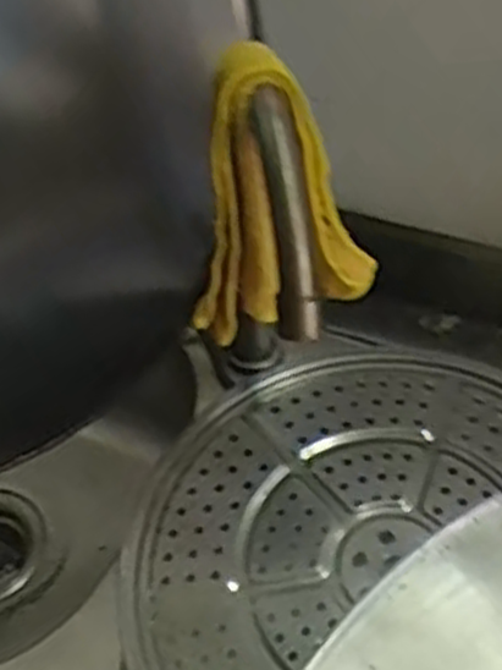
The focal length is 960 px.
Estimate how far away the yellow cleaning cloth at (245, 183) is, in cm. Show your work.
Edge pixels: (230, 45), (228, 345)
Physical size ≈ 14.7 cm
Size in pixels = sqrt((230 - 228)^2 + (345 - 45)^2) = 300 px
Depth = focal length * physical size / size in pixels = 960 * 14.7 / 300 = 47.0 cm
